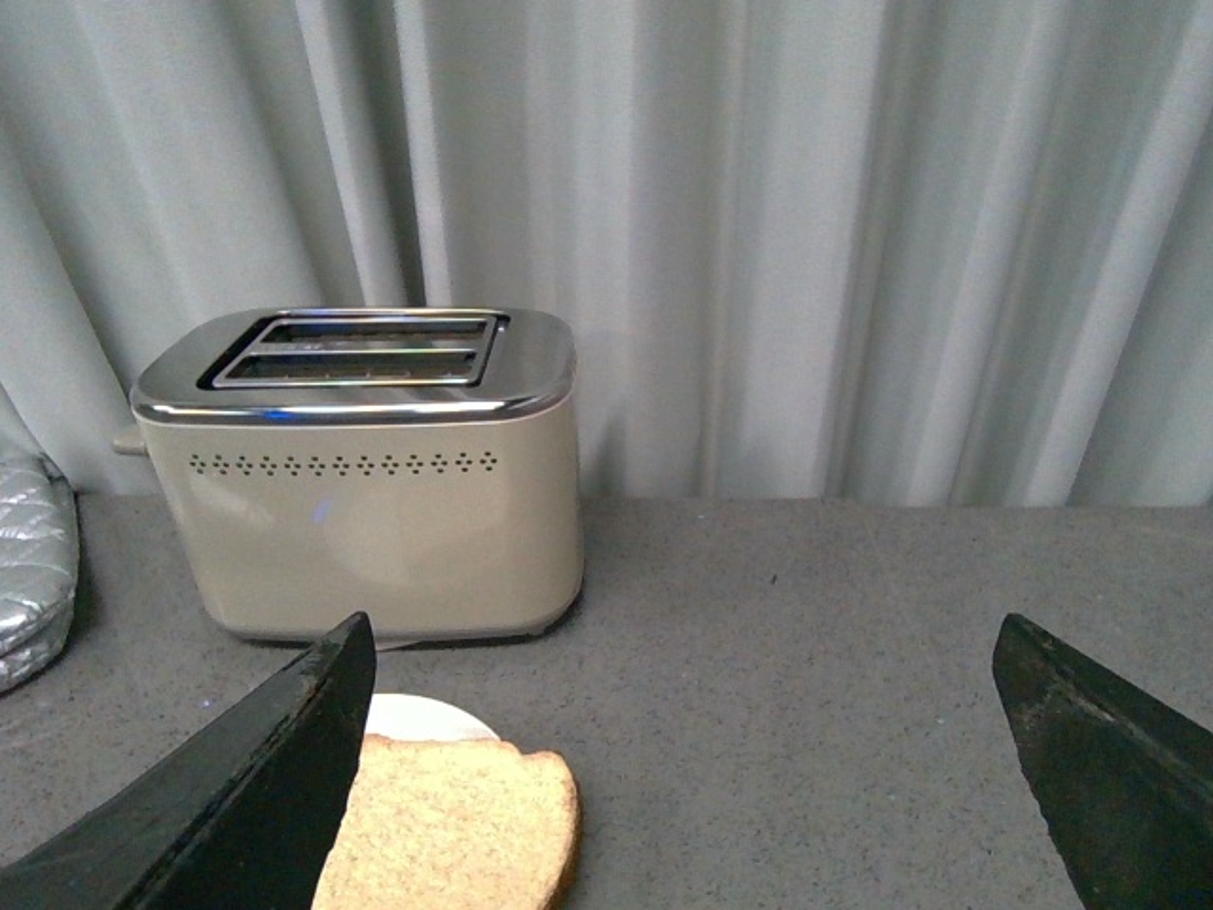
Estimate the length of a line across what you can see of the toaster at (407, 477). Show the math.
Real size ≈ 23.6 cm
Opposite edges: (160, 477), (577, 477)
Apparent size = 577 - 160 = 417 px
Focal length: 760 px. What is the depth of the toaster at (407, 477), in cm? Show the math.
Distance = focal length × real size / apparent size = 760 × 23.6 / 417 = 43.0 cm
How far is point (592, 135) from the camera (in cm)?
52.9
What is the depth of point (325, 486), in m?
0.416
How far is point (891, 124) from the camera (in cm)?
51.3
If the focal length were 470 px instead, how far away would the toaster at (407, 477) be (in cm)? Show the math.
Distance = focal length × real size / apparent size = 470 × 23.6 / 417 = 26.6 cm
